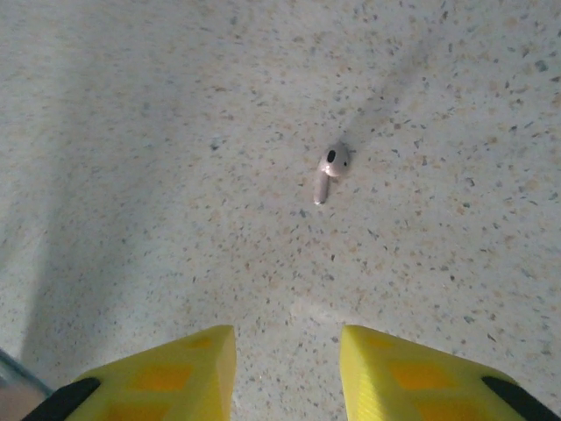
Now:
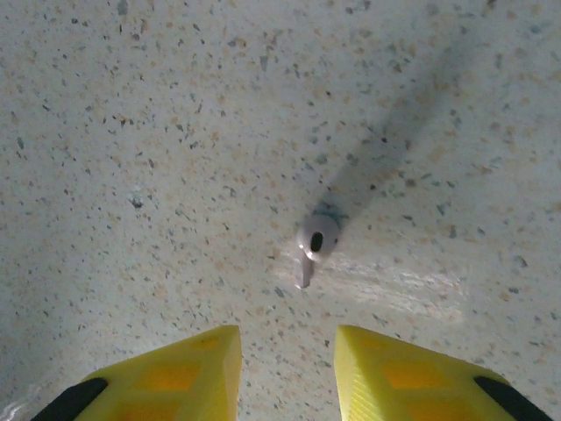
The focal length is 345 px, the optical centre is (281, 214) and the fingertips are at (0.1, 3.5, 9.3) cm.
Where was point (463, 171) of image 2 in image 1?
[430, 117]
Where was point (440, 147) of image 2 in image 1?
[416, 101]
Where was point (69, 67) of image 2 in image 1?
[192, 56]
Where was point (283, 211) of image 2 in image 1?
[313, 149]
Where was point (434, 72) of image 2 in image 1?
[412, 54]
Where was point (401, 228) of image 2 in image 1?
[391, 159]
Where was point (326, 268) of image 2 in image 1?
[338, 192]
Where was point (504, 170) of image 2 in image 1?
[456, 115]
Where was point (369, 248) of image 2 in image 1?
[368, 175]
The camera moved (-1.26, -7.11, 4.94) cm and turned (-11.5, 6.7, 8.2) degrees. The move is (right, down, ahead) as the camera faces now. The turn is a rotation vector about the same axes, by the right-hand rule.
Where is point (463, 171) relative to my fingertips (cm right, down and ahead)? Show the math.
Match in image 1: (430, 117)
Lens distortion: small
Without the rotation = (430, 117) rotated by (11.5, -6.7, -8.2) degrees = (374, 24)
Shift in y = 24 − 171 = -147 px
Pixels from centre = 24 − 214 = -190 px
Depth = (focal length × move down − pixels from centre × move ahead) ÷ shift = (345 × (-7.11) − (-190) × 4.94) ÷ (-147) = (-2452.95 − (-938.6)) ÷ (-147) = -1514.35 ÷ (-147) = 10.3 cm
Right of the camera = (x − centre x) × depth ÷ focal length = (463 − 281) × 10.3 ÷ 345 = 5.4 cm
Down from the camera = (y − centre y) × depth ÷ focal length = (171 − 214) × 10.3 ÷ 345 = -1.3 cm
From the fingertips = (right, down, depth) − fingertips = (5.4, -1.3, 10.3) − (0.1, 3.5, 9.3) = (5.3, -4.8, 1.0) cm
Is that point where the fingertips would close? no
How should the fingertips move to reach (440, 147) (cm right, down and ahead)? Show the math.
Match in image 1: (416, 101)
Lens distortion: small
Without the rotation = (416, 101) rotated by (11.5, -6.7, -8.2) degrees = (359, 7)
Shift in y = 7 − 147 = -140 px
Pixels from centre = 7 − 214 = -207 px
Depth = (focal length × move down − pixels from centre × move ahead) ÷ shift = (345 × (-7.11) − (-207) × 4.94) ÷ (-140) = (-2452.95 − (-1022.58)) ÷ (-140) = -1430.37 ÷ (-140) = 10.2 cm
Right of the camera = (x − centre x) × depth ÷ focal length = (440 − 281) × 10.2 ÷ 345 = 4.7 cm
Down from the camera = (y − centre y) × depth ÷ focal length = (147 − 214) × 10.2 ÷ 345 = -2.0 cm
From the fingertips = (right, down, depth) − fingertips = (4.7, -2.0, 10.2) − (0.1, 3.5, 9.3) = (4.6, -5.5, 0.9) cm
Is that point where the fingertips would close? no
